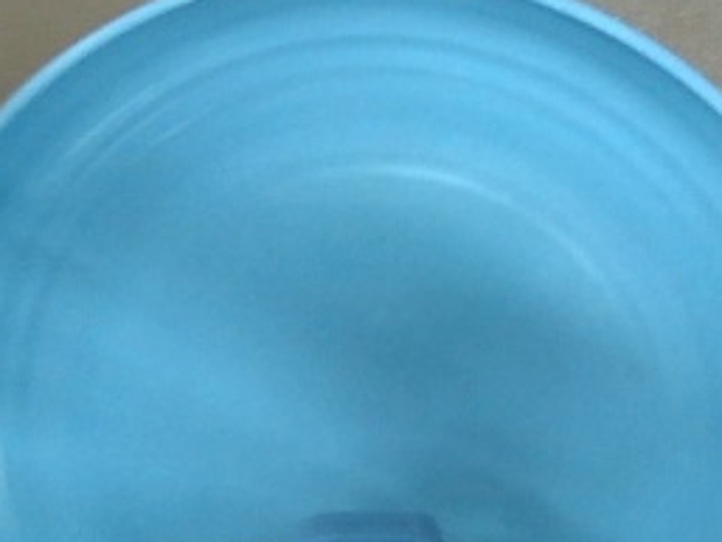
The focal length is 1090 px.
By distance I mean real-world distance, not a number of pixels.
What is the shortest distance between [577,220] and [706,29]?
4.6 centimetres

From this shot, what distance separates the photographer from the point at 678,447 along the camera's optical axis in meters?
0.218

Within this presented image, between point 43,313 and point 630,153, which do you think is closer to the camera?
point 630,153

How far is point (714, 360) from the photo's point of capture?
0.698ft

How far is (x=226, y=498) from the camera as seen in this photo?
9.19 inches

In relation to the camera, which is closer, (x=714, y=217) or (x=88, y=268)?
(x=714, y=217)

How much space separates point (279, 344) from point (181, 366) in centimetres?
2.1

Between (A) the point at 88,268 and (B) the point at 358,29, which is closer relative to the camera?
(B) the point at 358,29

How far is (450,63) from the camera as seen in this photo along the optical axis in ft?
0.682

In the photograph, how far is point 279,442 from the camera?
0.755 ft

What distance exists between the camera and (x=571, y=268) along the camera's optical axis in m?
0.216

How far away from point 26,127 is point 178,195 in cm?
3.2

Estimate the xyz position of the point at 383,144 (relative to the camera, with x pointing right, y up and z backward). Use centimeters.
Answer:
(0.5, 2.5, -21.7)

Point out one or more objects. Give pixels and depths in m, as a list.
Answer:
- blue plate [77, 251]: 0.225 m

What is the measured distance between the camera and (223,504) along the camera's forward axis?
9.20 inches

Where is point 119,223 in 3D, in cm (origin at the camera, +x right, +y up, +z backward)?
(-4.9, 1.0, -22.4)

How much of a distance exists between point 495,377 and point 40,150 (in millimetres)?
101

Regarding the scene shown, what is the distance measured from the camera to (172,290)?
0.747ft
